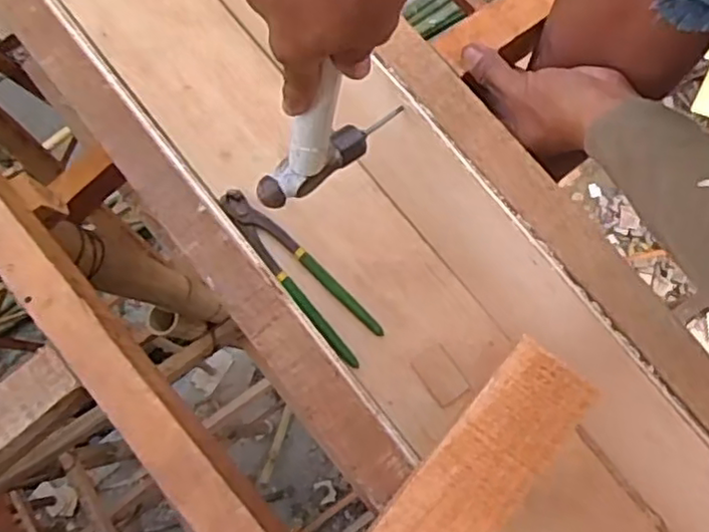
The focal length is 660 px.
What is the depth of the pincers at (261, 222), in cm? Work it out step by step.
Opposite edges: (241, 192), (370, 330)
Real span ≈ 20.2 cm
Apparent span = √((370 − 241)² + (330 − 192)²) = 189 px
Depth = focal length × real span / apparent span = 660 × 20.2 / 189 = 70.5 cm
